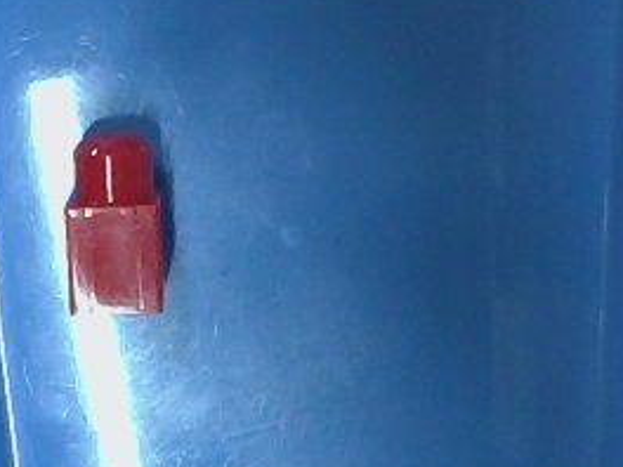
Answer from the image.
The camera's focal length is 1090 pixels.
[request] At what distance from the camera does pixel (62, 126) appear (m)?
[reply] 0.370 m
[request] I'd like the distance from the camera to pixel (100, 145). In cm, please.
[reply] 34.6 cm
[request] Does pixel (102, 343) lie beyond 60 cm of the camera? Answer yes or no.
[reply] No
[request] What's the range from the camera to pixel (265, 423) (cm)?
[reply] 40.9 cm
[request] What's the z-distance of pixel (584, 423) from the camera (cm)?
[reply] 40.6 cm
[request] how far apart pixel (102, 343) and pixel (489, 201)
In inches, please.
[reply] 5.7 in
